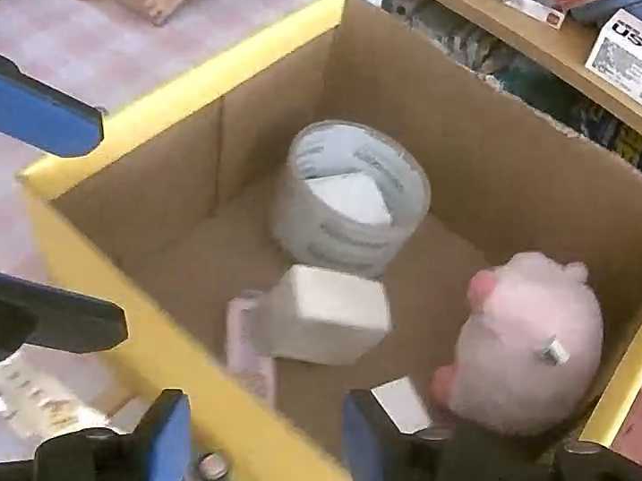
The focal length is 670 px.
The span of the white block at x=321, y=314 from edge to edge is 0.064m.
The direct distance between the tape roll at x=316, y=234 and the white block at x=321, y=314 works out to 0.055m.
